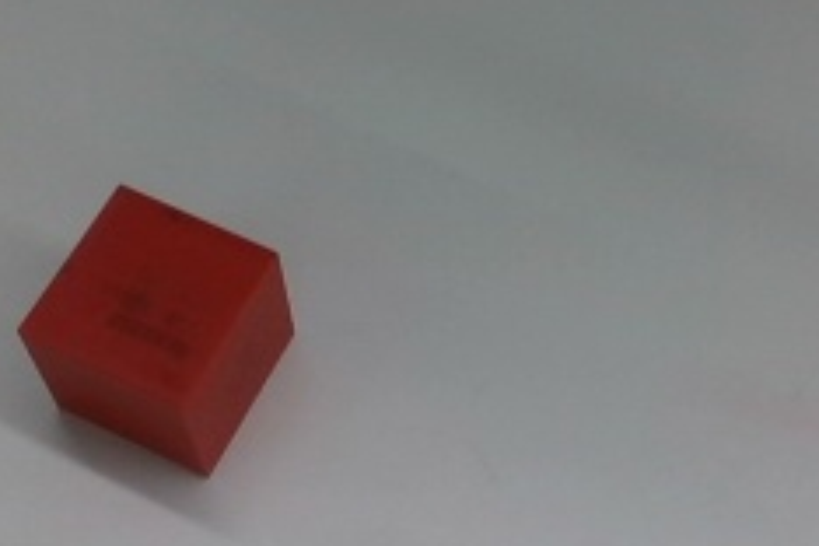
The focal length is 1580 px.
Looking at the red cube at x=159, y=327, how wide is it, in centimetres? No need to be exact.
6 centimetres
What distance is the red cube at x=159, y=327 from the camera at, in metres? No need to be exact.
0.40 metres
